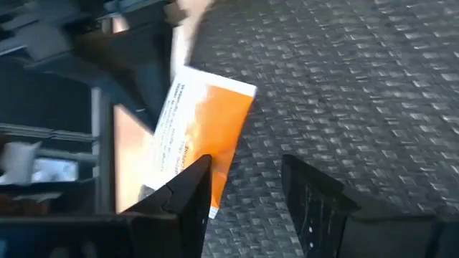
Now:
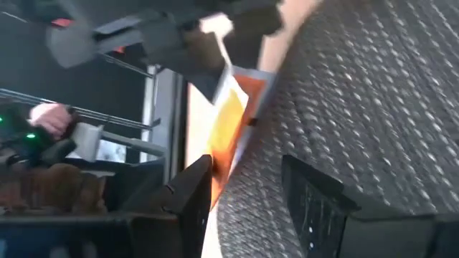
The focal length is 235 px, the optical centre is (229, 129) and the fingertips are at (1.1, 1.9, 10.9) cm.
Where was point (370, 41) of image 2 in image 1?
[256, 37]
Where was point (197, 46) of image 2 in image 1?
[96, 47]
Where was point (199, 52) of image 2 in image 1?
[98, 53]
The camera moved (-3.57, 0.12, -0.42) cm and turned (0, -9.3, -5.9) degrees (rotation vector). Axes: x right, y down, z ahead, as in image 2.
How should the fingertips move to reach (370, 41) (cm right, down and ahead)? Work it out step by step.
Match in image 1: (256, 37)
Lens distortion: small
Corrected for the turn = (256, 37) rotated by (0, 9.3, 5.9) degrees = (305, 39)
Disparity in x = 305 - 370 = -65 px
Pixels from centre = 305 - 229 = 76 px
Depth = (focal length * move right - pixels from centre * move ahead) / disparity = (235 * (-3.57) - 76 * (-0.42)) / (-65) = (-838.95 - (-31.92)) / (-65) = -807.03 / (-65) = 12.4 cm
Right of the camera ≈ 7.6 cm
Down from the camera ≈ -4.7 cm
From the fingertips = (right, down, depth) - fingertips = (7.6, -4.7, 12.4) - (1.1, 1.9, 10.9) = (6.5, -6.6, 1.5) cm
Is that point where the fingertips would close? no
